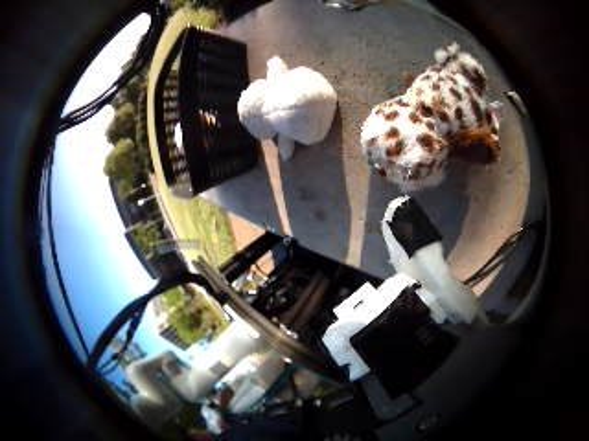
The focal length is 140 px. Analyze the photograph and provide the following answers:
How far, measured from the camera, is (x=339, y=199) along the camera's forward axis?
0.217 metres

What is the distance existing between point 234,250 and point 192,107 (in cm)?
223.3

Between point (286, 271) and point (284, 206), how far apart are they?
0.976ft

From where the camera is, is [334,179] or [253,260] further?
[253,260]

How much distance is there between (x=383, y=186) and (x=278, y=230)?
255mm

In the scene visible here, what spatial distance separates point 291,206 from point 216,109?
223 millimetres

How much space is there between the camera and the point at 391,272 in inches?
8.56

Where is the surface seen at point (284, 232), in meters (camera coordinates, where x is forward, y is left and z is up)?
(0.343, 0.021, -0.037)

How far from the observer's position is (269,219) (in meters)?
0.352

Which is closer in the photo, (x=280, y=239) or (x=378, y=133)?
(x=378, y=133)

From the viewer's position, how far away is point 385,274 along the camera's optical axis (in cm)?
22.7

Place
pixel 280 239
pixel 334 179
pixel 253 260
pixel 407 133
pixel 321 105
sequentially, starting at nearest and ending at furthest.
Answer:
pixel 407 133 → pixel 321 105 → pixel 334 179 → pixel 253 260 → pixel 280 239

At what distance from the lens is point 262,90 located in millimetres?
127

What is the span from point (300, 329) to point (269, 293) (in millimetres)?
285

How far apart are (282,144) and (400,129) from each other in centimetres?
15.2

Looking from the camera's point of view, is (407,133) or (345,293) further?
(345,293)

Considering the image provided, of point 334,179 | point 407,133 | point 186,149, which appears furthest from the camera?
point 334,179

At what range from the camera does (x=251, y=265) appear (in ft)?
1.387

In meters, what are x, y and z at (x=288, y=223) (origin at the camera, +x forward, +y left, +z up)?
(0.319, 0.011, -0.014)

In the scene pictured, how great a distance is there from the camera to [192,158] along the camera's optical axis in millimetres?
154

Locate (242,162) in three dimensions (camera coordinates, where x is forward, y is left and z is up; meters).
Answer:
(0.234, 0.092, 0.099)

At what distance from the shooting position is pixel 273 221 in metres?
0.347

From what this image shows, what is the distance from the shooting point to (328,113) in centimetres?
12.0
